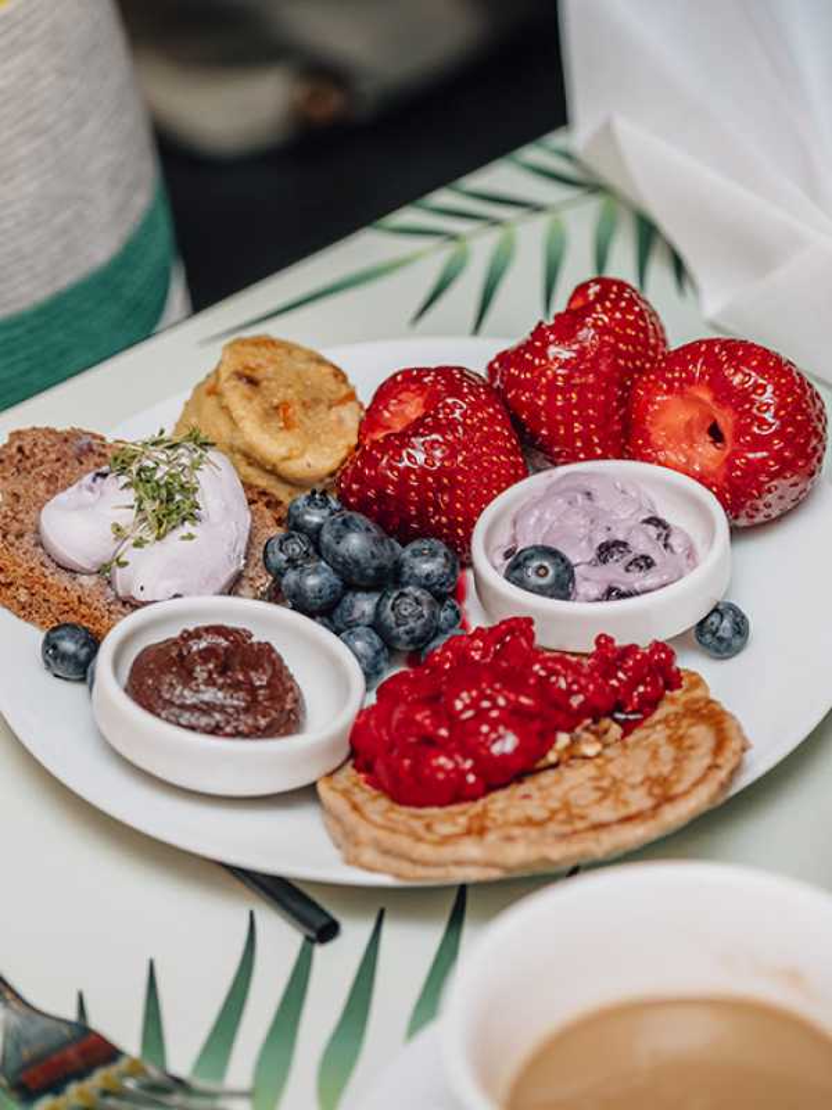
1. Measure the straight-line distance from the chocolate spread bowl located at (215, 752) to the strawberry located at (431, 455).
Estimated: 11.7 cm.
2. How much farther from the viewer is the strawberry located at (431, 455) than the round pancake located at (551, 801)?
Approximately 9.3 cm.
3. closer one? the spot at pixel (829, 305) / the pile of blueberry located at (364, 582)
The pile of blueberry located at (364, 582), it seems.
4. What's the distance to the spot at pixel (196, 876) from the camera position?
Its depth is about 55.5 cm.
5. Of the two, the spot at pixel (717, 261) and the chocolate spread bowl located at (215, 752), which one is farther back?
My answer is the spot at pixel (717, 261).
